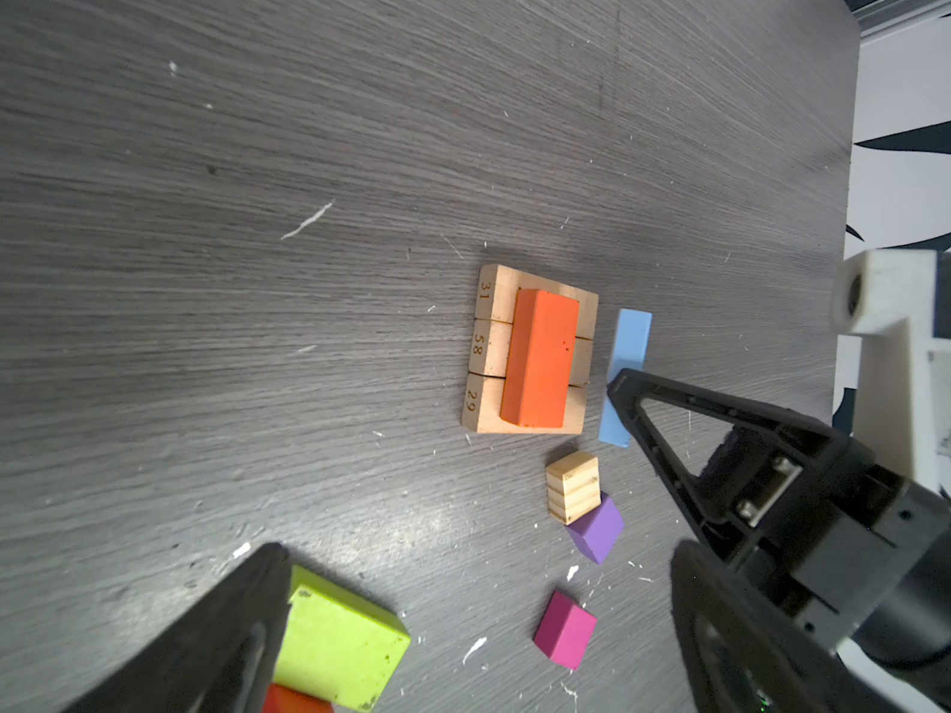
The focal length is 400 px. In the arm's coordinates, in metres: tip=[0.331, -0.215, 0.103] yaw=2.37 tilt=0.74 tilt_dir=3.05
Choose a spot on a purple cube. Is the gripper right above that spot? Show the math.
Purple cube: pixel (595, 531)
Going straight down, the gripper lands at: (343, 464)
Gap right in the picture ≈ 0.144 m
Gap up in the picture ≈ -0.061 m
Picture right, in the arm's axes = (cos(yaw), sin(yaw)) = (cos(2.37), sin(2.37)) = (-0.717, 0.697)
Picture up, in the arm's axes = (-sin(yaw), cos(yaw)) = (-0.697, -0.717)
Move = gap right · picture right + gap up · picture up = 0.144 · (-0.717, 0.697) + (-0.061) · (-0.697, -0.717) = (-0.061, 0.144) m
Goal = tip + move = (0.331, -0.215) + (-0.061, 0.144) = (0.270, -0.071) m
Distance to move = √((-0.061)² + 0.144²) = 0.156 m
Lined up (within 0.02 m)? 0.156 ≥ 0.02, so no
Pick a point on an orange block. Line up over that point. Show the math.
Orange block: pixel (543, 336)
Going straight down, the gripper lands at: (343, 464)
Gap right in the picture ≈ 0.082 m
Gap up in the picture ≈ 0.049 m
Picture right, in the arm's axes = (cos(yaw), sin(yaw)) = (cos(2.37), sin(2.37)) = (-0.717, 0.697)
Picture up, in the arm's axes = (-sin(yaw), cos(yaw)) = (-0.697, -0.717)
Move = gap right · picture right + gap up · picture up = 0.082 · (-0.717, 0.697) + 0.049 · (-0.697, -0.717) = (-0.093, 0.022) m
Goal = tip + move = (0.331, -0.215) + (-0.093, 0.022) = (0.238, -0.193) m
Distance to move = √((-0.093)² + 0.022²) = 0.096 m
Lined up already (within 0.02 m)? 0.096 ≥ 0.02, so no
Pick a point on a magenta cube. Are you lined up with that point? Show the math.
Magenta cube: pixel (567, 626)
Going straight down, the gripper lands at: (343, 464)
Gap right in the picture ≈ 0.123 m
Gap up in the picture ≈ -0.109 m
Picture right, in the arm's axes = (cos(yaw), sin(yaw)) = (cos(2.37), sin(2.37)) = (-0.717, 0.697)
Picture up, in the arm's axes = (-sin(yaw), cos(yaw)) = (-0.697, -0.717)
Move = gap right · picture right + gap up · picture up = 0.123 · (-0.717, 0.697) + (-0.109) · (-0.697, -0.717) = (-0.012, 0.164) m
Goal = tip + move = (0.331, -0.215) + (-0.012, 0.164) = (0.319, -0.051) m
Distance to move = √((-0.012)² + 0.164²) = 0.164 m
Lined up (within 0.02 m)? 0.164 ≥ 0.02, so no
